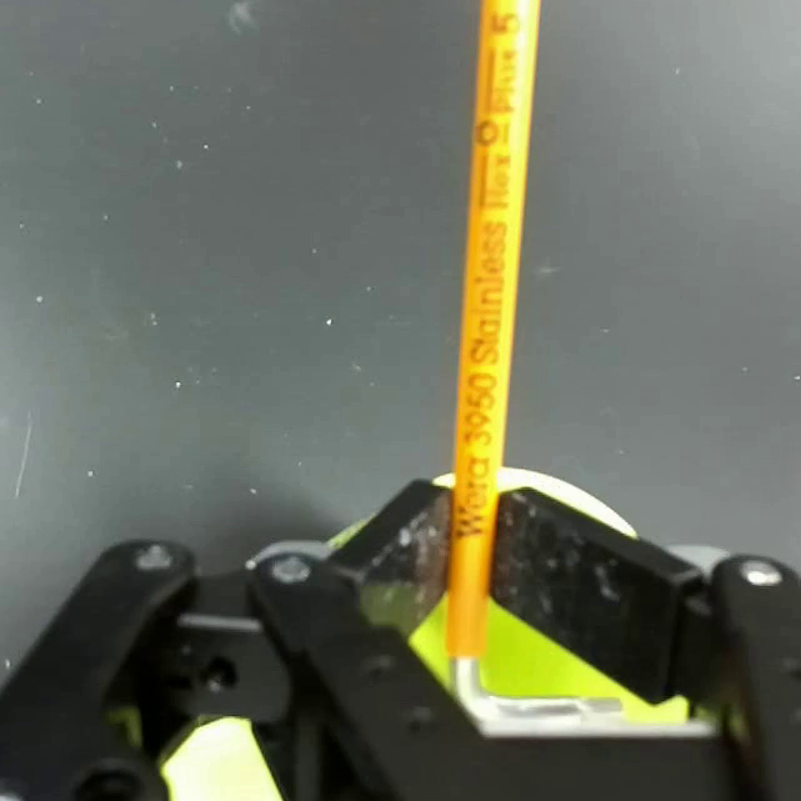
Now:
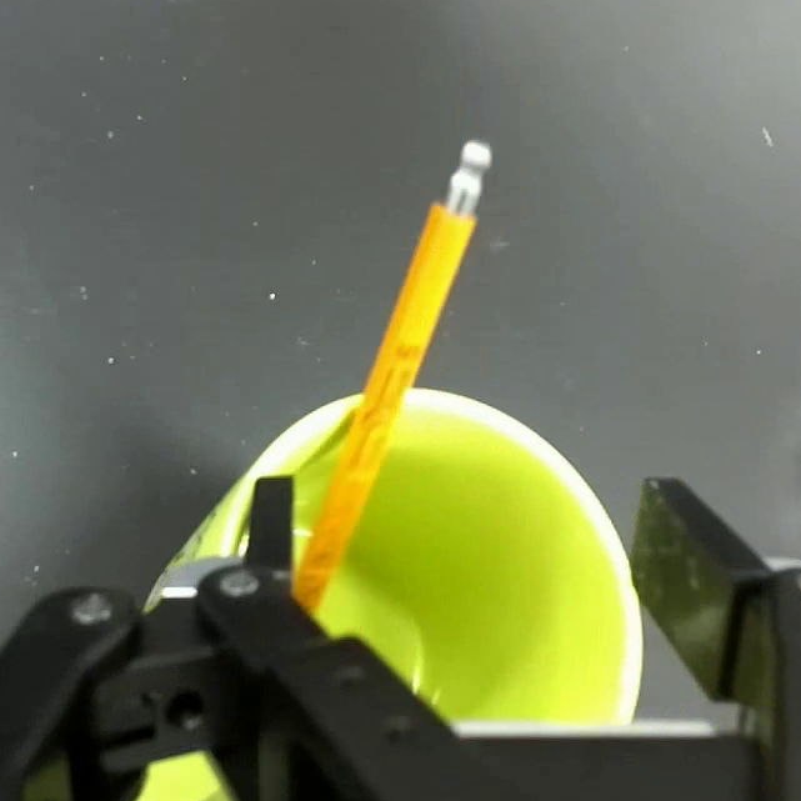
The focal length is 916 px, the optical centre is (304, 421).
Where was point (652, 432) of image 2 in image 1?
[690, 456]
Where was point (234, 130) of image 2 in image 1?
[295, 158]
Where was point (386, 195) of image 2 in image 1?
[439, 221]
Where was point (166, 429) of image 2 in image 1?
[229, 450]
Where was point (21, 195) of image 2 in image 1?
[96, 224]
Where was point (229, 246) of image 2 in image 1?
[289, 273]
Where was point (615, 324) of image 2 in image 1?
[657, 349]
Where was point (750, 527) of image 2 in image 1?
[782, 550]
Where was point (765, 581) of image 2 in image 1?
on the gripper
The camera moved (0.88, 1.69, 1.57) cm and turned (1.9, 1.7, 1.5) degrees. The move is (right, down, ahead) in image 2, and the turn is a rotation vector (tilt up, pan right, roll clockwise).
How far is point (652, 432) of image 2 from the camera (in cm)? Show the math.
Same point in image 1: (690, 456)
Lens distortion: small
Without the rotation = (690, 456) rotated by (-1.9, -1.7, -1.5) degrees = (660, 476)
Parallax in y = 476 - 432 = 44 px
Pixels from centre = 476 - 421 = 55 px
Depth = (focal length * move down - pixels from centre * move ahead) / parallax = (916 * 1.69 - 55 * 1.57) / 44 = (1548.04 - 86.35) / 44 = 1461.69 / 44 = 33.2 cm
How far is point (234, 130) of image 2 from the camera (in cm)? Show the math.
Same point in image 1: (295, 158)
Lens distortion: small
Without the rotation = (295, 158) rotated by (-1.9, -1.7, -1.5) degrees = (262, 191)
Parallax in y = 191 - 130 = 61 px
Pixels from centre = 191 - 421 = -230 px
Depth = (focal length * move down - pixels from centre * move ahead) / parallax = (916 * 1.69 - (-230) * 1.57) / 61 = (1548.04 - (-361.1)) / 61 = 1909.14 / 61 = 31.3 cm
